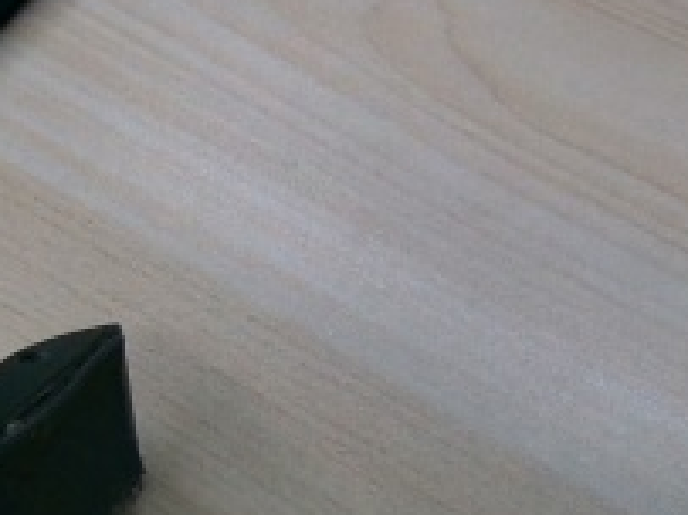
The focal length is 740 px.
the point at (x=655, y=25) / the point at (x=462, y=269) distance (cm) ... 6.1
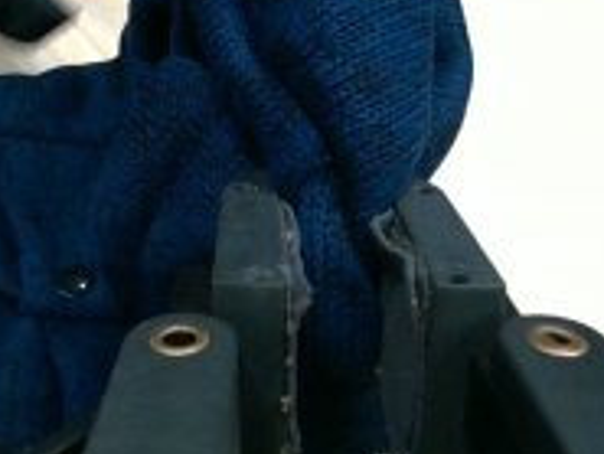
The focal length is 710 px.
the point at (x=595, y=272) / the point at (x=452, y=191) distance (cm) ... 6.7
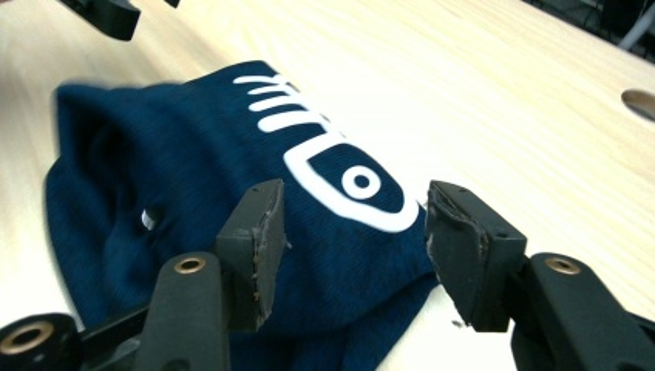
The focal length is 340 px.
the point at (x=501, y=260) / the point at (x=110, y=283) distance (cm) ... 17.1
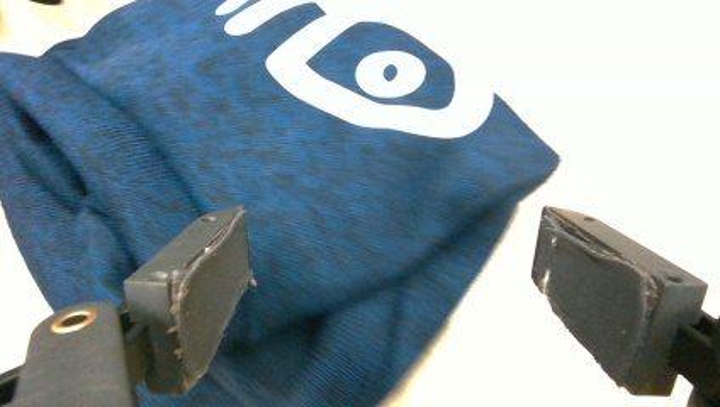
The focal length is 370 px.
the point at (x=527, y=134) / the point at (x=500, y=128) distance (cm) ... 1.3
